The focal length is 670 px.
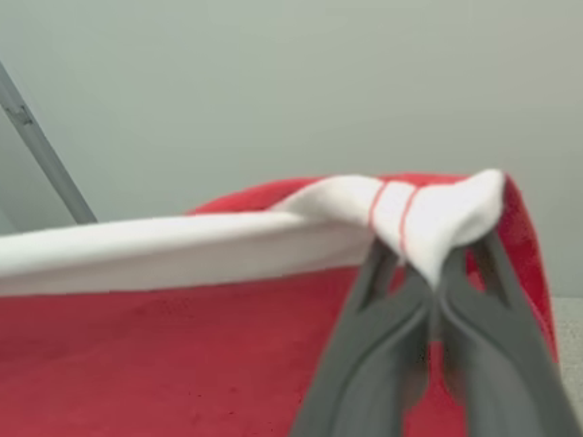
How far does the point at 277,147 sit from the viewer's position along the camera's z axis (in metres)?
0.923

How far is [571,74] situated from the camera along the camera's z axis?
62.2 cm

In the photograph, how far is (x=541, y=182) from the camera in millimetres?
712

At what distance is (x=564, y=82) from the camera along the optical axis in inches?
24.86

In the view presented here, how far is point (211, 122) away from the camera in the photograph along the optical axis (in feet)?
3.190

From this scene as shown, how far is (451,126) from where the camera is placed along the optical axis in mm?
740

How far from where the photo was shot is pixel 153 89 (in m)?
1.004

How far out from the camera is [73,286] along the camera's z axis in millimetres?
166

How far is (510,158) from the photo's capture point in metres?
0.717
